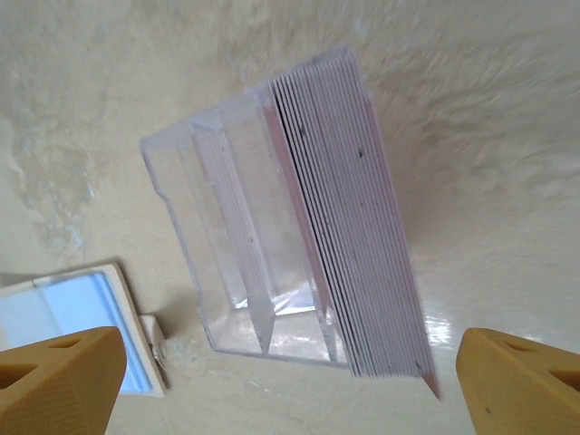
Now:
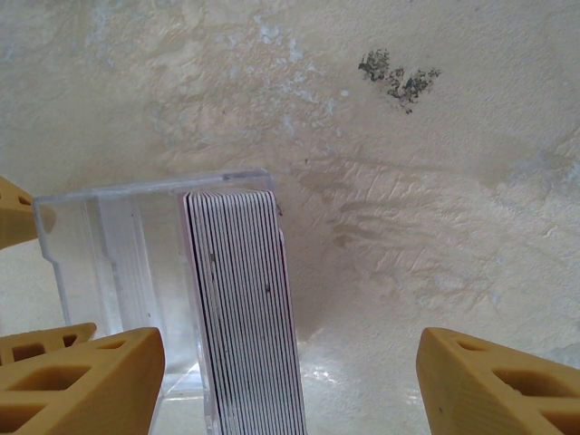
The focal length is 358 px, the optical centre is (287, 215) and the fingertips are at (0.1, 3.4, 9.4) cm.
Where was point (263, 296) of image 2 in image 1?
[358, 161]
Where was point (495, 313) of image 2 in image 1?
out of view
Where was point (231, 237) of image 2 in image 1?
[318, 106]
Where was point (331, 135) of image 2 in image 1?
[407, 26]
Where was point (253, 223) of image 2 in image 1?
[338, 86]
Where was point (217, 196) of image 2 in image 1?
[299, 70]
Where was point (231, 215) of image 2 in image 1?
[315, 83]
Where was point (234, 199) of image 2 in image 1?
[316, 68]
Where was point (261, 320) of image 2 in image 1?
[359, 186]
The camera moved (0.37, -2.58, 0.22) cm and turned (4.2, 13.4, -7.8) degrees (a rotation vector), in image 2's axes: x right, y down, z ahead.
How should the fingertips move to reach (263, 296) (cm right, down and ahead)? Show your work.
Match in image 1: (358, 161)
Lens distortion: small
Corrected for the turn = (358, 161) rotated by (-4.2, -13.4, 7.8) degrees = (278, 193)
Shift in y = 193 - 296 = -103 px
Pixels from centre = 193 - 215 = -22 px
Depth = (focal length * move down - pixels from centre * move ahead) / shift = (358 * (-2.58) - (-22) * 0.22) / (-103) = (-923.64 - (-4.84)) / (-103) = -918.8 / (-103) = 8.9 cm
Right of the camera = (x - centre x) * depth / focal length = (263 - 287) * 8.9 / 358 = -0.6 cm
Down from the camera = (y - centre y) * depth / focal length = (296 - 215) * 8.9 / 358 = 2.0 cm
From the fingertips = (right, down, depth) - fingertips = (-0.6, 2.0, 8.9) - (0.1, 3.4, 9.4) = (-0.7, -1.4, -0.5) cm
Between the fingers? maybe
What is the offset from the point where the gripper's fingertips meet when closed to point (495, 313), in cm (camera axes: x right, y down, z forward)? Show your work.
Match in image 1: out of view, so can't triangulate
Depth ~ 15.2 cm
Right of the camera = (x - centre x) * depth / focal length = (495 - 287) * 15.2 / 358 = 8.8 cm
Down from the camera = (y - centre y) * depth / focal length = (313 - 215) * 15.2 / 358 = 4.2 cm
From the fingertips = (right, down, depth) - fingertips = (8.8, 4.2, 15.2) - (0.1, 3.4, 9.4) = (8.7, 0.8, 5.8) cm
Between the fingers? no
